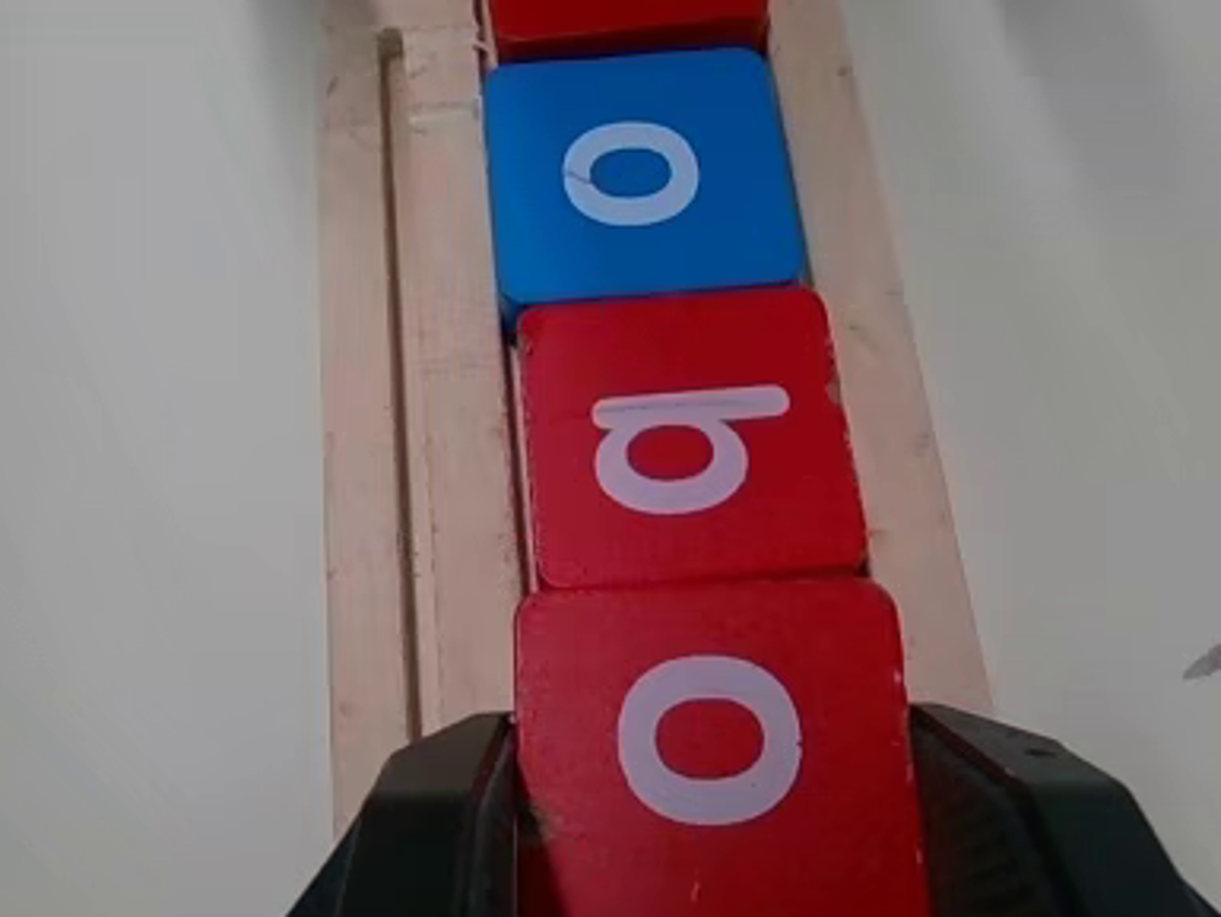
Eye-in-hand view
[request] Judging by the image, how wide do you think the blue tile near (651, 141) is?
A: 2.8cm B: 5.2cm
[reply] A: 2.8cm
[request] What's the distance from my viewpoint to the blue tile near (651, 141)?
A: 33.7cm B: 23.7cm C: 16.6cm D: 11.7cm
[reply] D: 11.7cm
